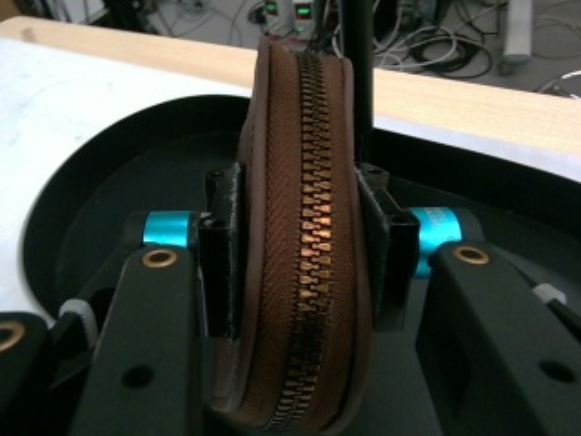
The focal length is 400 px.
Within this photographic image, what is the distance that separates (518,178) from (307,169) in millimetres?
122

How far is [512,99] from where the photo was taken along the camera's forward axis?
268mm

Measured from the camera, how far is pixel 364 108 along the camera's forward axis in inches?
7.00

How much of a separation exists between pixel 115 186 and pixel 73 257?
5.1cm

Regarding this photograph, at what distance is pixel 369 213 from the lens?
0.093 meters

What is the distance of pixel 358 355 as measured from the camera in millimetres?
89

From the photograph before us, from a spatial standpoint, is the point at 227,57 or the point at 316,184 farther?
the point at 227,57

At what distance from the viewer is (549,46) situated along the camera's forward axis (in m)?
1.301

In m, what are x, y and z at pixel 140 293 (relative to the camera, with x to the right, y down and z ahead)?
(-0.025, 0.013, 0.064)

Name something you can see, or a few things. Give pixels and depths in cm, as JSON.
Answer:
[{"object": "brown zippered pouch", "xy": [304, 255], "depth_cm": 8.6}]

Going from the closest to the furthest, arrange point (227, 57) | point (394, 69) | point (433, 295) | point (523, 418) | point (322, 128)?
point (523, 418) → point (433, 295) → point (322, 128) → point (227, 57) → point (394, 69)

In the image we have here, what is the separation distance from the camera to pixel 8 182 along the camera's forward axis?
26.2 cm

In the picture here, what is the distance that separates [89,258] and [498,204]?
0.207 metres

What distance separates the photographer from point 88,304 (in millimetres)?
70

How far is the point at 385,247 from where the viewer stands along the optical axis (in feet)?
0.274

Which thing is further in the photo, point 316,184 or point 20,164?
point 20,164

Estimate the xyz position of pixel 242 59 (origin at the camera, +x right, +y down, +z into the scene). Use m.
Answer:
(-0.042, -0.139, 0.343)

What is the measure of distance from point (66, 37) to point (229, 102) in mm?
319
